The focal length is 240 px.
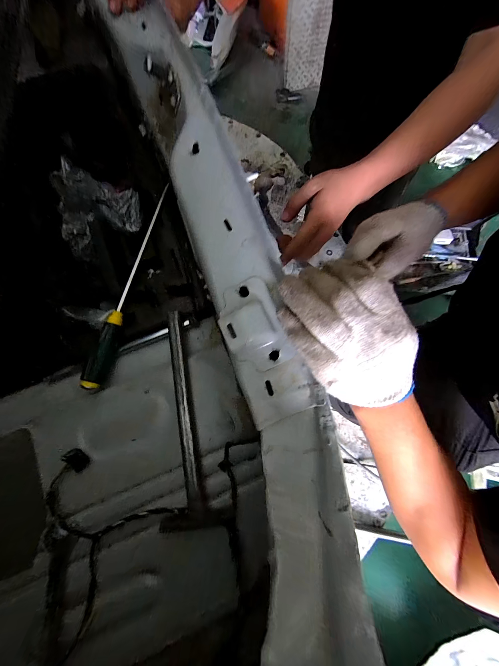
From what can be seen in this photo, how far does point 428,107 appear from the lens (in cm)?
32.0

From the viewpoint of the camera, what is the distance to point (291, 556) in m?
0.169

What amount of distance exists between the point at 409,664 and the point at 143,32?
1.893 metres

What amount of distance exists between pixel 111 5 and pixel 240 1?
7.400ft

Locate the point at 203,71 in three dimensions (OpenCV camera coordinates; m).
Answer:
(-0.358, -2.042, 1.902)

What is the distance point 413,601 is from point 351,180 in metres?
1.638

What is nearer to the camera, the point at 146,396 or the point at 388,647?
the point at 146,396

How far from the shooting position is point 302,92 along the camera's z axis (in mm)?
1836

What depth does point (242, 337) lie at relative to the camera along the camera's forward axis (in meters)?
0.219

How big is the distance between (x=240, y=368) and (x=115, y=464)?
0.920 feet

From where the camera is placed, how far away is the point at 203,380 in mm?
394

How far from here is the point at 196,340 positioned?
1.362 ft

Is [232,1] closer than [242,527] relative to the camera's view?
No

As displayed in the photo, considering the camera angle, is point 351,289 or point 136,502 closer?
point 351,289

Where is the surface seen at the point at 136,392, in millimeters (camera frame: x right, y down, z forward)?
(-180, 94, 386)

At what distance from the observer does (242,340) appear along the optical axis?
8.60 inches

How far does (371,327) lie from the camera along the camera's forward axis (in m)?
0.192

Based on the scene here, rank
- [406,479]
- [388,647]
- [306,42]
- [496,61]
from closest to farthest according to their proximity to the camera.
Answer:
[406,479], [496,61], [388,647], [306,42]

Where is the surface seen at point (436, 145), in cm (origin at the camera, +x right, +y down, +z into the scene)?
(25.1, -25.2, 32.7)

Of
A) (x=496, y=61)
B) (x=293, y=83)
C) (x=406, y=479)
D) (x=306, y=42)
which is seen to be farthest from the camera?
(x=293, y=83)

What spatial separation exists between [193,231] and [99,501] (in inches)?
15.40

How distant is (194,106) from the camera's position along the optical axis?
29.0 centimetres

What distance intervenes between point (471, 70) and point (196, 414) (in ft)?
1.936
